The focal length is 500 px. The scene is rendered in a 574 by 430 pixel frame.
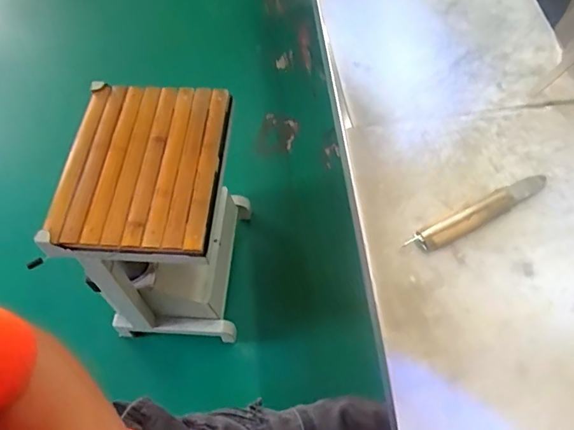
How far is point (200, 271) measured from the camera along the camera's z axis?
3.792 feet

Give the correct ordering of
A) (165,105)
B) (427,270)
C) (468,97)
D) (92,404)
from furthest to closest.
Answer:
(165,105)
(468,97)
(427,270)
(92,404)

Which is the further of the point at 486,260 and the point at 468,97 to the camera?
the point at 468,97

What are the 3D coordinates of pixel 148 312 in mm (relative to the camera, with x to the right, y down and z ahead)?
(-321, 226, 1169)

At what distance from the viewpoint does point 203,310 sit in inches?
46.35

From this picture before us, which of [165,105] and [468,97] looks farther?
[165,105]

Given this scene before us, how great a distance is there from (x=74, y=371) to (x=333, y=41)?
21.92 inches

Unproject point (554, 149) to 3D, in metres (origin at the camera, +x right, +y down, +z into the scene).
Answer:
(0.317, -0.077, 0.598)

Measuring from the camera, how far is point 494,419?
445mm

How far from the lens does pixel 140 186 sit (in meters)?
0.934

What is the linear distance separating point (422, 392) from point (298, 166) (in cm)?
121.4

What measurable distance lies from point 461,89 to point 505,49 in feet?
0.330

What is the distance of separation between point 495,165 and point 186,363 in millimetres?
1052

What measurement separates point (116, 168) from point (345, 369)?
86.5cm

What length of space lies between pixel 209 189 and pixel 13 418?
21.95 inches

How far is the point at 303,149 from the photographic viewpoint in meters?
1.661

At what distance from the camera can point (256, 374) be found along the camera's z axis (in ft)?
4.712

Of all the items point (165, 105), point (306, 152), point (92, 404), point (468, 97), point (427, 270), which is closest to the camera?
point (92, 404)

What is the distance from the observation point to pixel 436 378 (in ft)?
1.527

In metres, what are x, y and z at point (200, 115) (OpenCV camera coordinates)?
(-0.173, -0.198, 1.005)

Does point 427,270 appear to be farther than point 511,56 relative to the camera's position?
No

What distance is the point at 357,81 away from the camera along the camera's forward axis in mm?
679

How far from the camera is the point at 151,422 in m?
0.558
